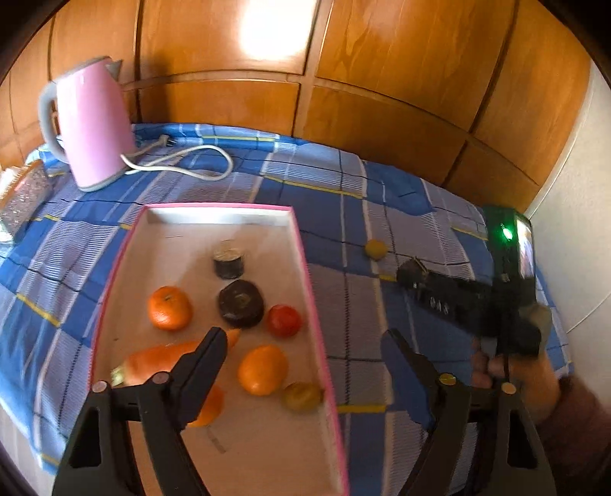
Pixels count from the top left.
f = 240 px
Input: What would you say the width of the tomato is?
Output: Roughly 3 cm
Input: I'd like the distance from the camera to the small yellow-brown fruit.
Output: Roughly 15 cm
Input: What distance separates the carrot @ (160, 359) from the pink-rimmed tray @ (302, 268)?
Output: Roughly 15 cm
